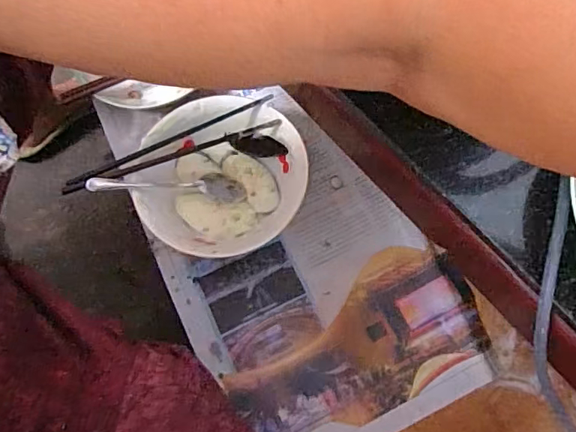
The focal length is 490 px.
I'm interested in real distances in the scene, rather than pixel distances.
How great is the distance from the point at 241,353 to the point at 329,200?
8.10 inches

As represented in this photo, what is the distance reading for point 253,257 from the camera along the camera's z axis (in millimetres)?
573

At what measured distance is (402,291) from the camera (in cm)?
54.0

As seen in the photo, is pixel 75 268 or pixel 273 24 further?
pixel 75 268

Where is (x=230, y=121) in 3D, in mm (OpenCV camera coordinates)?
(-67, -112, 576)

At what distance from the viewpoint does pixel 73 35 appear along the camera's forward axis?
14.3cm

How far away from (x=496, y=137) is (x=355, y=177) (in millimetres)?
406

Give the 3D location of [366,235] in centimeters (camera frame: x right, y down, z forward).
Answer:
(9.3, 2.3, 56.9)

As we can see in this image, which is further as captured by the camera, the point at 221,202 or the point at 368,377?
the point at 221,202

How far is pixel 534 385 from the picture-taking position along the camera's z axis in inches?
19.77

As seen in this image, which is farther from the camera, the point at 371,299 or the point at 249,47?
the point at 371,299

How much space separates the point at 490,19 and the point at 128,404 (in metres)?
0.33

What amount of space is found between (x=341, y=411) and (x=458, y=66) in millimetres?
428

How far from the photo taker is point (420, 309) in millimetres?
532

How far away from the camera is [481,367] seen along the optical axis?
504 mm

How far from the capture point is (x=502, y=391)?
1.662 feet

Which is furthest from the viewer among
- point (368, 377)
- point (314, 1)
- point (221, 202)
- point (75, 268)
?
point (75, 268)

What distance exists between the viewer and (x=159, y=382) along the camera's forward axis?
36.4 cm

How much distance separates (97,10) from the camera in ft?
0.45

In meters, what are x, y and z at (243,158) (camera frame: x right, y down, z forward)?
(-0.054, -0.070, 0.597)

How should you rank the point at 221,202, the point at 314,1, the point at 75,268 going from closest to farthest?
1. the point at 314,1
2. the point at 221,202
3. the point at 75,268

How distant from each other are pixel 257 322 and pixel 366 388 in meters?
0.14

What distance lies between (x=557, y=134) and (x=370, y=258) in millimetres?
396
